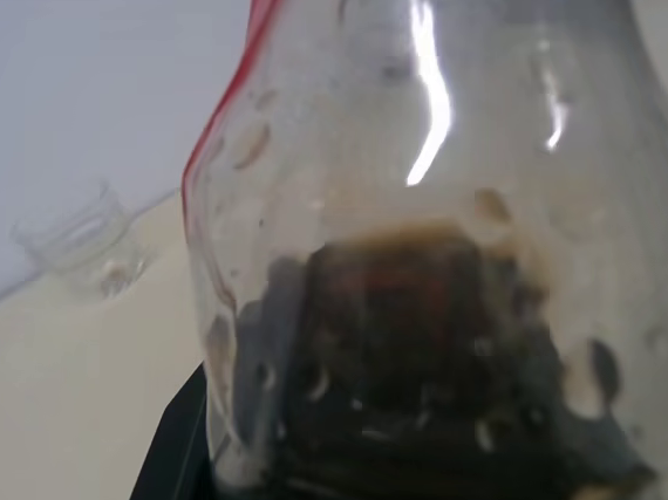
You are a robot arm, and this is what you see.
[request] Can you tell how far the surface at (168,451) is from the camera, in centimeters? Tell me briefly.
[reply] Close to 6.5 cm.
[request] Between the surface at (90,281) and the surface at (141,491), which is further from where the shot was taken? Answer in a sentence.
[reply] It's the surface at (90,281).
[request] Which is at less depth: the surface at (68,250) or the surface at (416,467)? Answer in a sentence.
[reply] That's the surface at (416,467).
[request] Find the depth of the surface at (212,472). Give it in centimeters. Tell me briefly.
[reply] Around 6.4 cm.
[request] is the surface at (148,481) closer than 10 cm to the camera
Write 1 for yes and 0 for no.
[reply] 1
